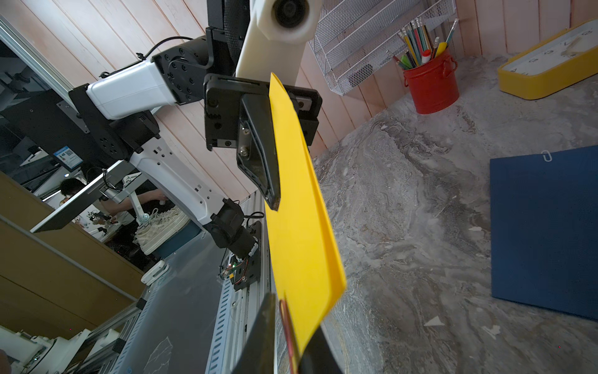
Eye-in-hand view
Note to self: check how much farther the surface at (377, 29) is from the camera than the surface at (455, 124).
roughly 0.11 m
Figure out whether the surface at (426, 21) or the surface at (461, 140) is nearer the camera.
the surface at (461, 140)
So how far away from us is the surface at (456, 256) in this picture?
roughly 0.27 m
What is the depth value of the surface at (319, 237)?
roughly 0.06 m
